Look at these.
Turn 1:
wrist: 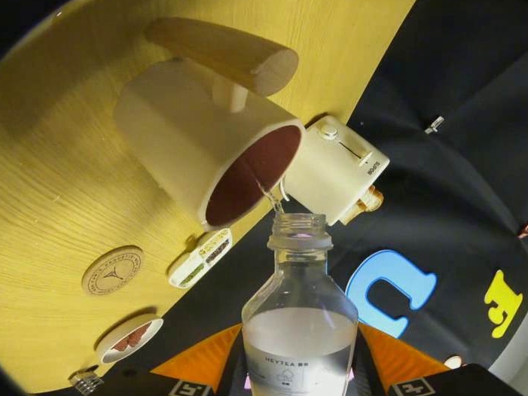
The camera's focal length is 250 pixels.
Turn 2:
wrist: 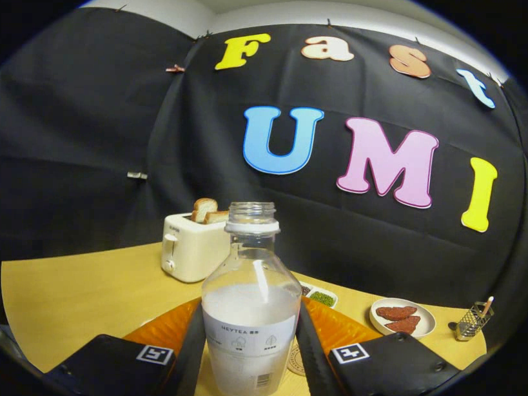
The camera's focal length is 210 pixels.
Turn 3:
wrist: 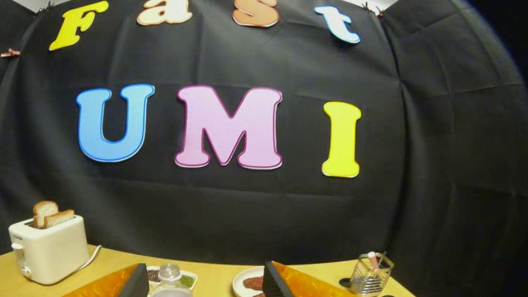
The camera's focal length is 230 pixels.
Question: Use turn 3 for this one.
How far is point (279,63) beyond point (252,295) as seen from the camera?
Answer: 14.3 inches.

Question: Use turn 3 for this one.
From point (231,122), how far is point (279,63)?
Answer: 12.1 inches.

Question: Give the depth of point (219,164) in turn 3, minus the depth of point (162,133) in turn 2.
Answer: -13.3 inches.

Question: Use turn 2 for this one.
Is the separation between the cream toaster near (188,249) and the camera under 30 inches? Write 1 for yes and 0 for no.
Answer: 1

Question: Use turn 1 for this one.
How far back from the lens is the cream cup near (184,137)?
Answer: 3.7 inches.

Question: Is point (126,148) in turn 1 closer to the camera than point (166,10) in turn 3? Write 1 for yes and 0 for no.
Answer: 1

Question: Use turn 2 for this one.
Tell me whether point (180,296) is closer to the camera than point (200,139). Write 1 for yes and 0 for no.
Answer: 1

